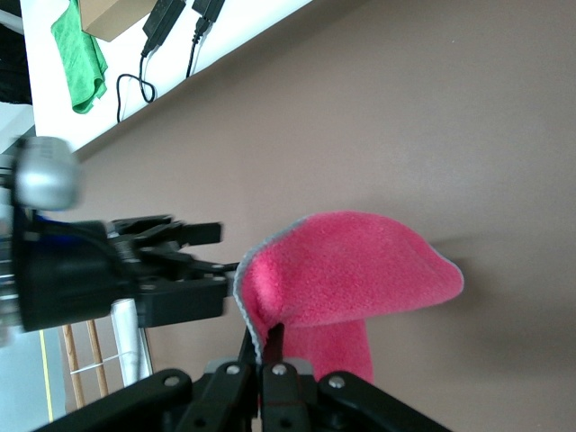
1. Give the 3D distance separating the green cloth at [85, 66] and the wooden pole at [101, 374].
80.4 cm
